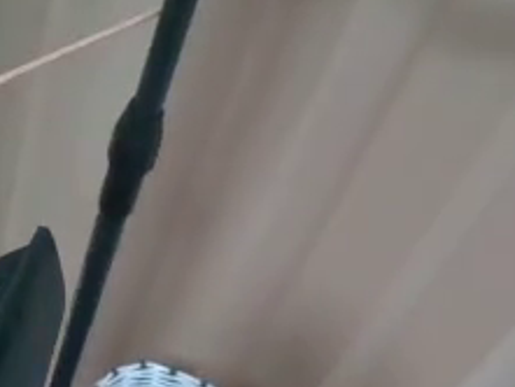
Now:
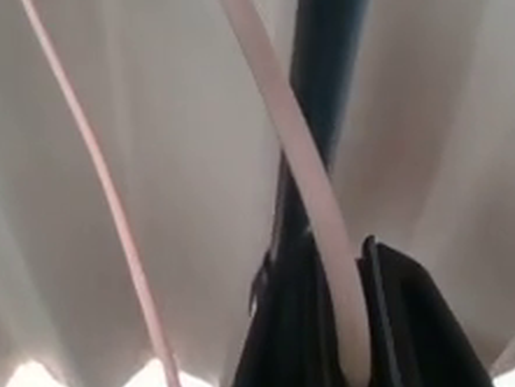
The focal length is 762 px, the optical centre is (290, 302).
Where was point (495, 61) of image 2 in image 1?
[319, 139]
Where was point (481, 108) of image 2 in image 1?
[305, 177]
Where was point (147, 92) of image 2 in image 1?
[59, 68]
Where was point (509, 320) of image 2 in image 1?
out of view
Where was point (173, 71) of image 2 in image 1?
[84, 57]
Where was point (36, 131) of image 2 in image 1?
out of view
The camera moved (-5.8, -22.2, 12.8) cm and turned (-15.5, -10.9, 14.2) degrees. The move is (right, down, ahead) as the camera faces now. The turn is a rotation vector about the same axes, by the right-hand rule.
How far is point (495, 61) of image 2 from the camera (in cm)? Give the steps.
In image 1: (319, 139)
Lens distortion: small
Without the rotation = (319, 139) rotated by (15.5, 10.9, -14.2) degrees = (403, -123)
Shift in y = -123 - 61 = -184 px
Pixels from centre = -123 - 302 = -425 px
Depth = (focal length × move down - pixels from centre × move ahead) / shift = (762 × (-22.2) - (-425) × 12.8) / (-184) = (-16916.4 - (-5440)) / (-184) = -11476.4 / (-184) = 62.4 cm
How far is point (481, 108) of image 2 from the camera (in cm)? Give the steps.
In image 1: (305, 177)
Lens distortion: small
Without the rotation = (305, 177) rotated by (15.5, 10.9, -14.2) degrees = (397, -72)
Shift in y = -72 - 108 = -180 px
Pixels from centre = -72 - 302 = -374 px
Depth = (focal length × move down - pixels from centre × move ahead) / shift = (762 × (-22.2) - (-374) × 12.8) / (-180) = (-16916.4 - (-4787.2)) / (-180) = -12129.2 / (-180) = 67.4 cm
